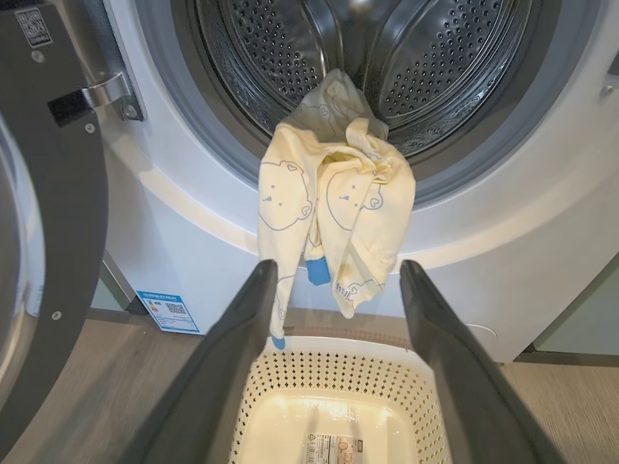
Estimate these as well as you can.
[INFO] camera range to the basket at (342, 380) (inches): 19.0
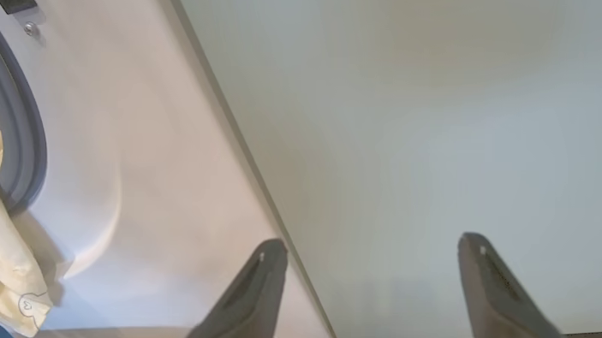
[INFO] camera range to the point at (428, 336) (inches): 16.7
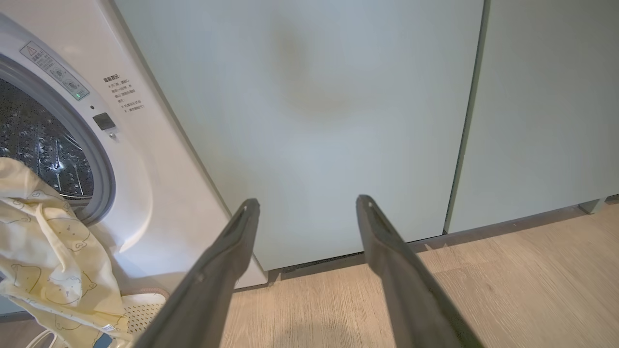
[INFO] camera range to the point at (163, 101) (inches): 12.3
